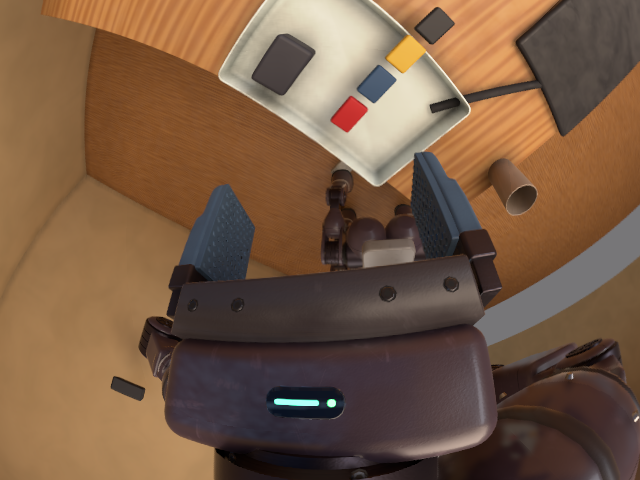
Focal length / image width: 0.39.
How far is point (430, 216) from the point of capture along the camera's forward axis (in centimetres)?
9.6

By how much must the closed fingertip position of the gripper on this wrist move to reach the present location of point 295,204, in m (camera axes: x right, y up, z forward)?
(-0.148, 0.187, 1.326)

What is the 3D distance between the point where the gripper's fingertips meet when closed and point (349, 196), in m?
1.285

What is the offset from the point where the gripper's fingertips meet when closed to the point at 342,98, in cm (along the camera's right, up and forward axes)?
(3.1, 18.3, 19.1)

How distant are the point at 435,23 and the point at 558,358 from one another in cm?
50.3

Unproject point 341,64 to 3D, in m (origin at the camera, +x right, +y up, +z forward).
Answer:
(0.030, 0.243, 0.280)

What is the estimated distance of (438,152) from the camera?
1.221 ft

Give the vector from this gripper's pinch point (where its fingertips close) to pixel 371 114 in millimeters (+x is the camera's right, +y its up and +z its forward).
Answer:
(76, 165, 206)

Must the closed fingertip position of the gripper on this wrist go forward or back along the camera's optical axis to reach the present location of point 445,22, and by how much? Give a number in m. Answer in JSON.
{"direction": "forward", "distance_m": 0.048}

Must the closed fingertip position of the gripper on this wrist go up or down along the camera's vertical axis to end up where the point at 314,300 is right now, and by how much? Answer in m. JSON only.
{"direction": "down", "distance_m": 0.041}

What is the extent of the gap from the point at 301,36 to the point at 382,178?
0.829ft

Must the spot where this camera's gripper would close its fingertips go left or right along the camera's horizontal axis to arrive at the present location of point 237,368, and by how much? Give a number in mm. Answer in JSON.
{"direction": "left", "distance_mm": 24}

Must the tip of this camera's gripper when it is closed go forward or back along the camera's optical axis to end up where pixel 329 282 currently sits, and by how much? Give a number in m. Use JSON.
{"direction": "back", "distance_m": 0.061}

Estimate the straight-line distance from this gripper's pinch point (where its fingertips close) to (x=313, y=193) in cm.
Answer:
127.9

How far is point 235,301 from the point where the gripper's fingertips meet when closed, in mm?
79

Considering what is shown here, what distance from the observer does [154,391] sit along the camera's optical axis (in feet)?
3.222

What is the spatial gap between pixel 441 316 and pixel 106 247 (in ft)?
6.036

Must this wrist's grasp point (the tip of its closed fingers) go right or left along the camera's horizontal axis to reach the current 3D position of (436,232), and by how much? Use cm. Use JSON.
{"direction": "right", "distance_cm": 4.4}

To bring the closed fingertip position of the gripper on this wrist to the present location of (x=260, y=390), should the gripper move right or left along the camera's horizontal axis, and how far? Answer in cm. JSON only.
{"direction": "left", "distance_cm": 1.7}

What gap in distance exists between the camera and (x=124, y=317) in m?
1.091
